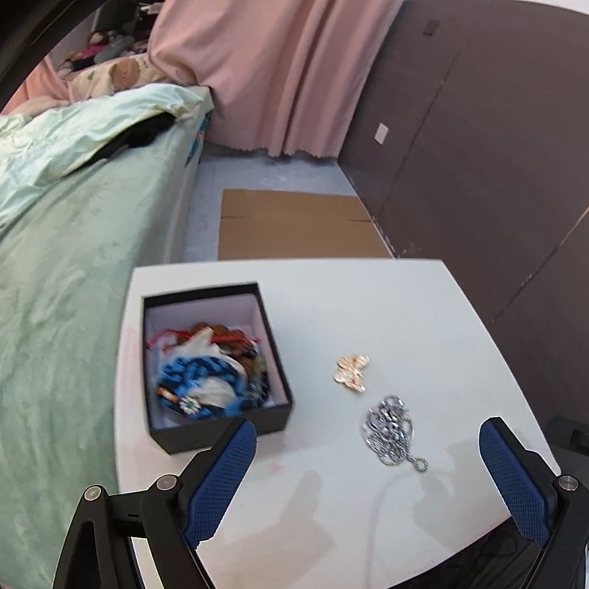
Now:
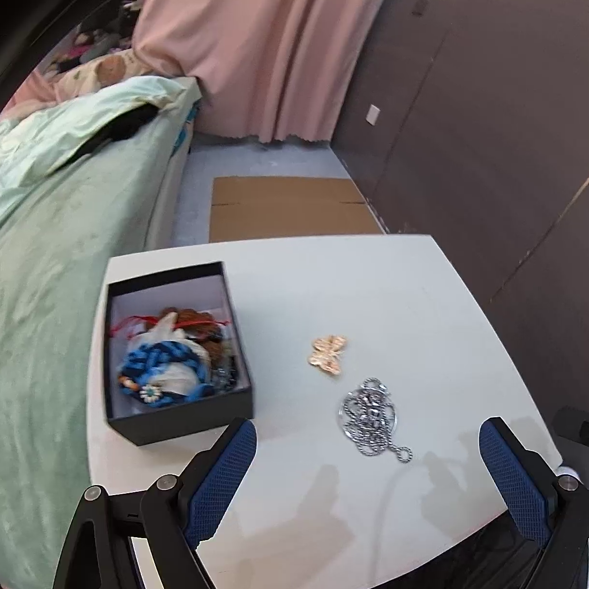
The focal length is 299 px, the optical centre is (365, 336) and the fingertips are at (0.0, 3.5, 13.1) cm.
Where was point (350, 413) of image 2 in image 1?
[372, 427]
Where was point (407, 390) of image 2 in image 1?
[421, 406]
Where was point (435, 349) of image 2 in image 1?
[446, 368]
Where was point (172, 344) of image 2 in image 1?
[211, 359]
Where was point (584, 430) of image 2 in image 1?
[575, 437]
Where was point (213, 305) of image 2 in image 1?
[242, 322]
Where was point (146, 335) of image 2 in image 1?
[181, 349]
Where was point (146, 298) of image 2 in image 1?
[180, 312]
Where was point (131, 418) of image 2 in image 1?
[172, 429]
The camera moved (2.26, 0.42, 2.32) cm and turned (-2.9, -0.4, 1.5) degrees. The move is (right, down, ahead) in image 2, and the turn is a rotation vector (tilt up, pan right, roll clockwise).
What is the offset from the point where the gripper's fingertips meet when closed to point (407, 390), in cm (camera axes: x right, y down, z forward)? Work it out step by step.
In image 1: (421, 406)
Lens distortion: too large to triangulate
Depth ≈ 26.8 cm
Right of the camera = (x − centre x) × depth / focal length = (407 − 365) × 26.8 / 299 = 3.8 cm
Down from the camera = (y − centre y) × depth / focal length = (390 − 336) × 26.8 / 299 = 4.8 cm
From the fingertips = (right, down, depth) − fingertips = (3.8, 4.8, 26.8) − (0.0, 3.5, 13.1) = (3.8, 1.3, 13.7) cm
Would the fingertips close on that exact spot? no
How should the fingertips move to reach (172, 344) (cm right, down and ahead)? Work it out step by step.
In image 1: (211, 359)
Lens distortion: too large to triangulate
Depth ≈ 17.6 cm
Right of the camera ≈ -13.4 cm
Down from the camera ≈ 0.5 cm
From the fingertips = (right, down, depth) − fingertips = (-13.4, 0.5, 17.6) − (0.0, 3.5, 13.1) = (-13.4, -3.0, 4.5) cm
Would the fingertips close on that exact spot? no
